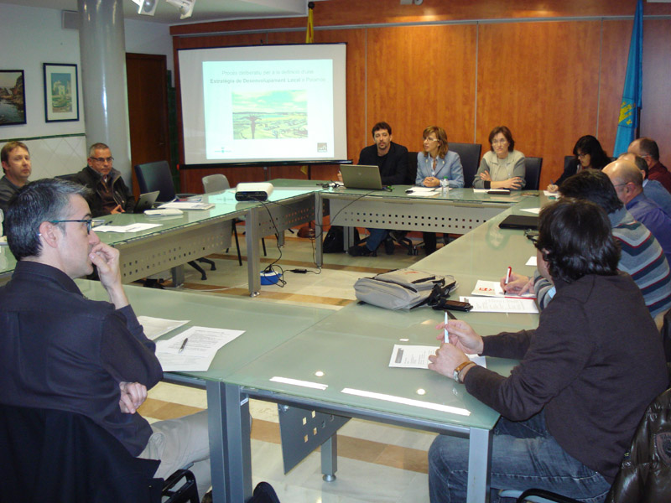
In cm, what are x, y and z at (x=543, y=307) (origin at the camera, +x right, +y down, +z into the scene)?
(76, 20, 234)

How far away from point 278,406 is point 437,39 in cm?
588

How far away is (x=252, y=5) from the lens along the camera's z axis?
675 centimetres

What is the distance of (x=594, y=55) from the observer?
647 cm

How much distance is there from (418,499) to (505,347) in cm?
84

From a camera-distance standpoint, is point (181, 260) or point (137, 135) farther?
point (137, 135)

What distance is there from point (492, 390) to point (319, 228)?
178 inches

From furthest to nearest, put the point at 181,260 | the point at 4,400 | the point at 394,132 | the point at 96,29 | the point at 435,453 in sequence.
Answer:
the point at 394,132, the point at 96,29, the point at 181,260, the point at 435,453, the point at 4,400

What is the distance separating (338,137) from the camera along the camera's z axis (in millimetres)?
7387

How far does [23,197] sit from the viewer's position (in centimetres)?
168

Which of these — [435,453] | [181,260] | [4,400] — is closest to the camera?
[4,400]

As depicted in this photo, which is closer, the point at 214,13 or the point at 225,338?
the point at 225,338

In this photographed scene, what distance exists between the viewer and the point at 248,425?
1.83 metres

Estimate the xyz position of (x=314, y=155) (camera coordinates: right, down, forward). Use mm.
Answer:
(-247, -1110, 7441)

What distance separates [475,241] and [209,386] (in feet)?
7.51

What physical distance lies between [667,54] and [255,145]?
4.38 meters

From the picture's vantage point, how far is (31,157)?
20.8ft

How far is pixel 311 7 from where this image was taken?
7164 mm

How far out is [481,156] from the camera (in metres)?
7.04

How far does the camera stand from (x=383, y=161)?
21.2ft

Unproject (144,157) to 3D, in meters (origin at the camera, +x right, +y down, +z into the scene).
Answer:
(-2.42, -1.20, 8.16)

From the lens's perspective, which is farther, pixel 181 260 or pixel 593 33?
pixel 593 33

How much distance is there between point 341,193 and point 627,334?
4.34 metres
